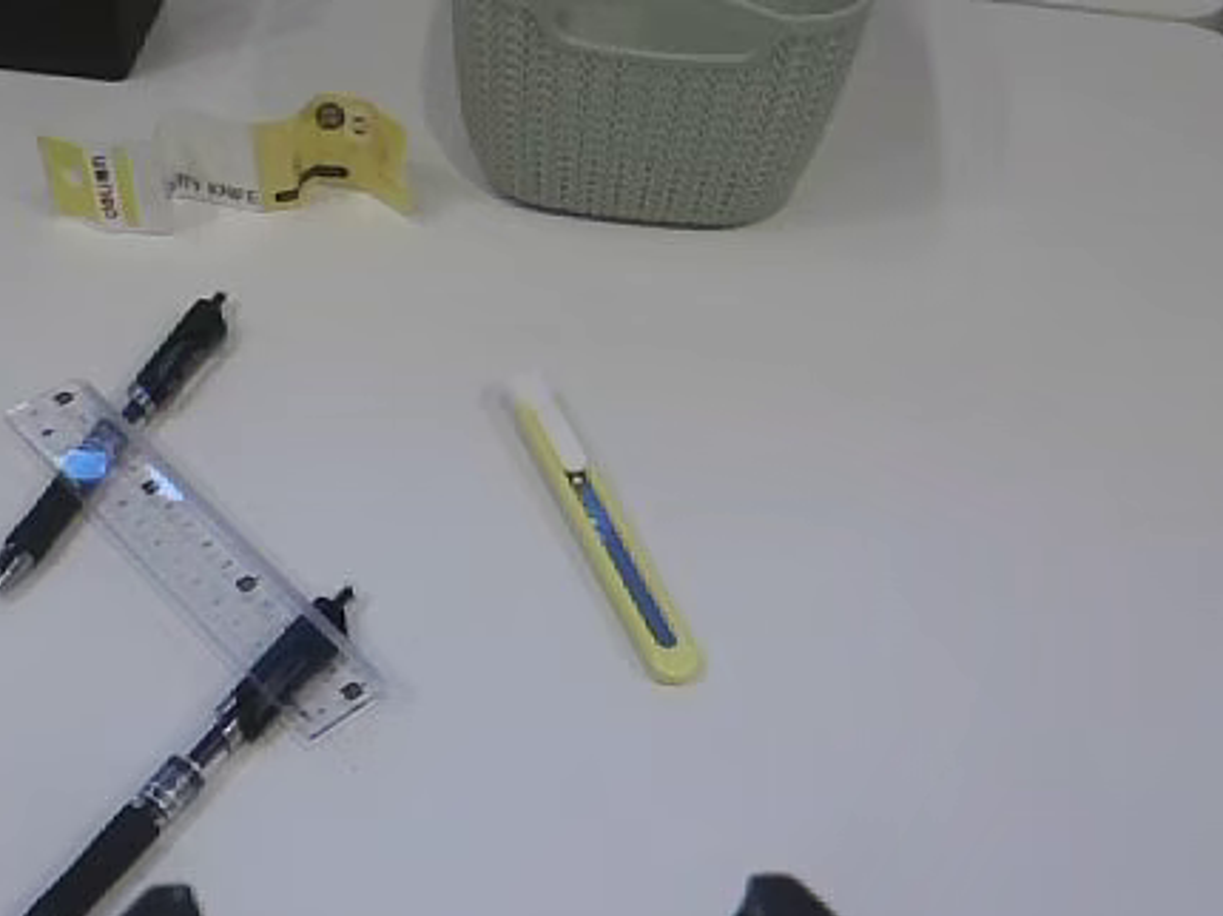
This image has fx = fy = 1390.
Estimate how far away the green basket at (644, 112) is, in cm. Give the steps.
Actual size ≈ 13.2 cm
Edge pixels: (465, 113), (829, 113)
Apparent size = 829 - 465 = 364 px
Distance from the camera = focal length × actual size / apparent size = 1390 × 13.2 / 364 = 50.4 cm
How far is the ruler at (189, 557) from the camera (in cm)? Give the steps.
Actual size ≈ 2.9 cm
Edge pixels: (158, 588), (225, 523)
Apparent size = √((225 - 158)² + (588 - 523)²) = 93 px
Distance from the camera = focal length × actual size / apparent size = 1390 × 2.9 / 93 = 43.3 cm
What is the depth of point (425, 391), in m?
0.47
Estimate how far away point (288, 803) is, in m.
0.37
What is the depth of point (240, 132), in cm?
52.1
